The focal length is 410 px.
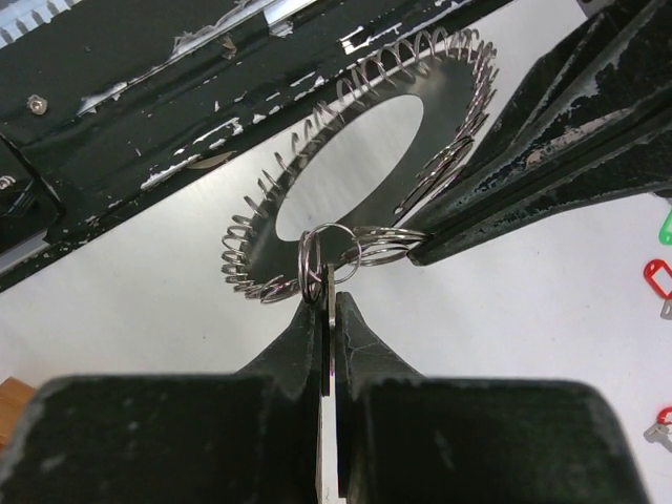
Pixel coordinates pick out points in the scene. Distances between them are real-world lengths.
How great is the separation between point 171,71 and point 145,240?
118mm

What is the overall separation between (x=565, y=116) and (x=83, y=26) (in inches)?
11.21

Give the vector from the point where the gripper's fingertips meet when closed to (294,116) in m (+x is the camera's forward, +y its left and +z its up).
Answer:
(0.141, 0.027, 0.114)

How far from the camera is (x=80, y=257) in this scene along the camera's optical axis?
293 millimetres

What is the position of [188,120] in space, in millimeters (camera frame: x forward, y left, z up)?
(277, 100, 90)

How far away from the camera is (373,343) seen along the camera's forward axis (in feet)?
0.31

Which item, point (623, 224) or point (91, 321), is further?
point (623, 224)

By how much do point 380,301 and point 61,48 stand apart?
281 mm

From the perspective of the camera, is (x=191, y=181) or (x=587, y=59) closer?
(x=587, y=59)

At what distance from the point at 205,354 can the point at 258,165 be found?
0.16m

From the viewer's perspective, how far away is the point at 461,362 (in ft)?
1.22

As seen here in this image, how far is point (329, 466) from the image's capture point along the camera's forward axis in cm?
6.6

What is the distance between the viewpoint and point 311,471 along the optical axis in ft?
0.21

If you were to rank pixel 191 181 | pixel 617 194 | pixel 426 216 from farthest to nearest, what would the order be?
pixel 191 181
pixel 426 216
pixel 617 194

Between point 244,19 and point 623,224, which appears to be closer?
point 244,19

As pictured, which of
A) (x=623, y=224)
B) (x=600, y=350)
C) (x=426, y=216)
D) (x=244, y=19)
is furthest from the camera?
(x=600, y=350)

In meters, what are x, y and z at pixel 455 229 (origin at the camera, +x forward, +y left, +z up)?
(0.107, -0.031, 0.006)

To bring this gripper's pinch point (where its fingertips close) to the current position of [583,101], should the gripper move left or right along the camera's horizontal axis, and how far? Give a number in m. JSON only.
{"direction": "right", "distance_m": 0.052}

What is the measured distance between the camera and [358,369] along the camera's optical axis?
80 mm

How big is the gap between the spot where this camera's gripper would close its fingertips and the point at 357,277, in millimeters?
184

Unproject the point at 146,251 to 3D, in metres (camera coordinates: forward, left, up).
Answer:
(0.299, 0.139, 0.001)

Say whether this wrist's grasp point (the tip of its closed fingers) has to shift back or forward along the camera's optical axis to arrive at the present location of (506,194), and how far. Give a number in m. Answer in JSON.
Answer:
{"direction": "back", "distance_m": 0.052}

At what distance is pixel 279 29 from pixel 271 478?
292mm

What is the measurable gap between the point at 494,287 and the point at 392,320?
0.09 meters

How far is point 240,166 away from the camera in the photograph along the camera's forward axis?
0.29m

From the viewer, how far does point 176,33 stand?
0.852ft

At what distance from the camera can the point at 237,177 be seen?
11.62 inches
